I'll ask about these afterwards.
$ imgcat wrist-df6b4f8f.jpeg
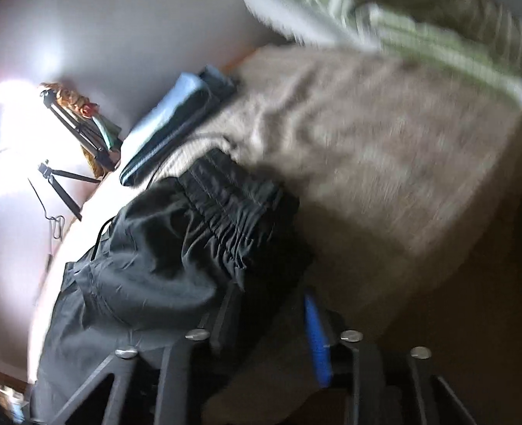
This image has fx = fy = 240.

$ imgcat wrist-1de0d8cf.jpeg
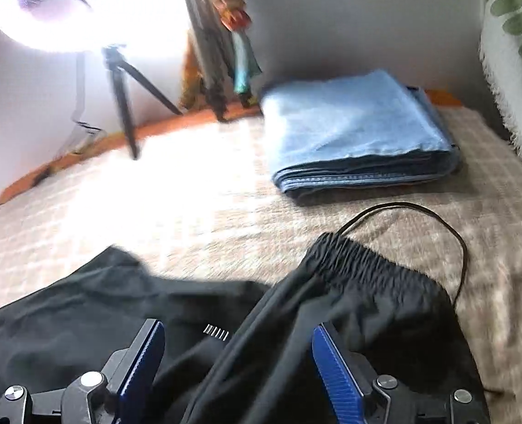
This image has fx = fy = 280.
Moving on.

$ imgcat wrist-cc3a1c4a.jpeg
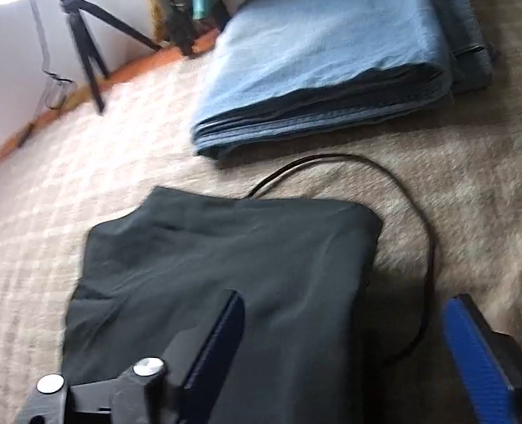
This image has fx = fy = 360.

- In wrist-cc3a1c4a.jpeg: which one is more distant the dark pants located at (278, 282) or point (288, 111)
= point (288, 111)
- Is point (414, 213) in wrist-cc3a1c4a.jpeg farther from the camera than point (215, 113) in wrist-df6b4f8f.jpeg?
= Nope.
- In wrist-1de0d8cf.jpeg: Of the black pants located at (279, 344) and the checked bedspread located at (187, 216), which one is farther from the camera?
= checked bedspread
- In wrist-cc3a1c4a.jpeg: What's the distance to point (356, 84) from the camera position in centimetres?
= 24.7
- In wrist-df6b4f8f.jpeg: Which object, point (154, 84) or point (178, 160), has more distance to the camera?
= point (154, 84)
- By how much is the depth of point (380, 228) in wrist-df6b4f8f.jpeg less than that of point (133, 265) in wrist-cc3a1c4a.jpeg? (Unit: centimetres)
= 11.3
